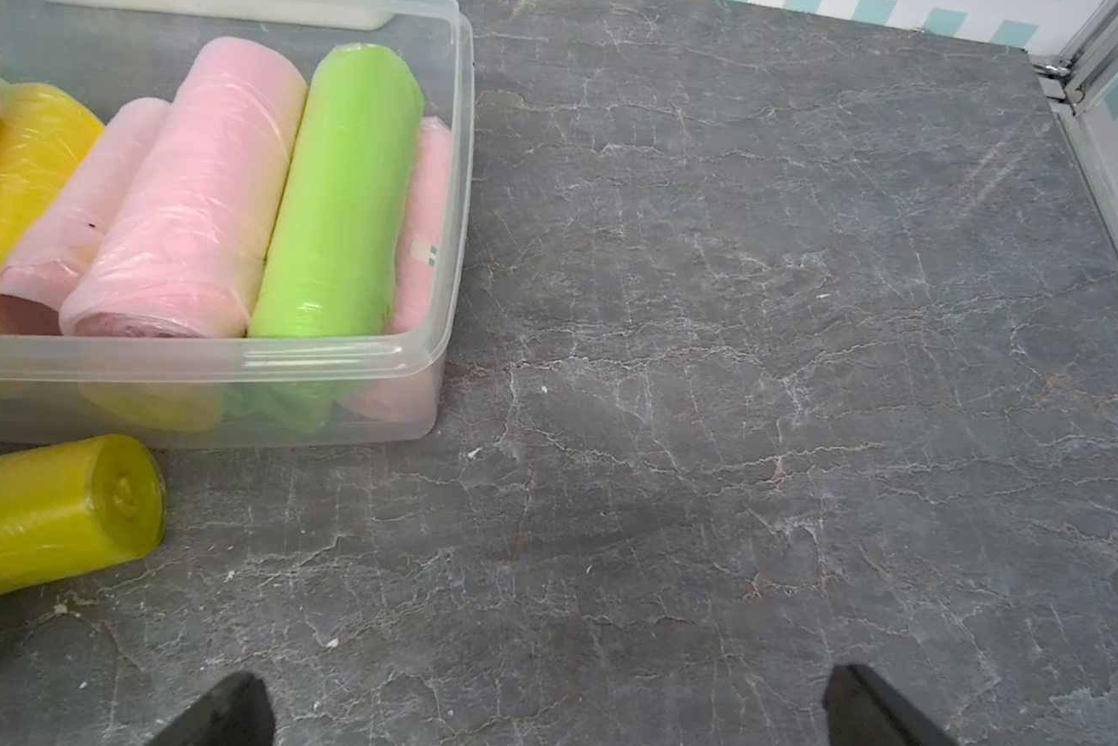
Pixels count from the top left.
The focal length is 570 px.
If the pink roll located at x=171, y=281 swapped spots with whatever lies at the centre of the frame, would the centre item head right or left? left
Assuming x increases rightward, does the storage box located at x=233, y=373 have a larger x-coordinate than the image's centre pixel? no
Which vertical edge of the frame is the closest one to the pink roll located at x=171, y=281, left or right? left
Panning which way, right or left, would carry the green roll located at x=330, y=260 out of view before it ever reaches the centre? right
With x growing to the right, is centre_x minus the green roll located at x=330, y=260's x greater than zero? yes
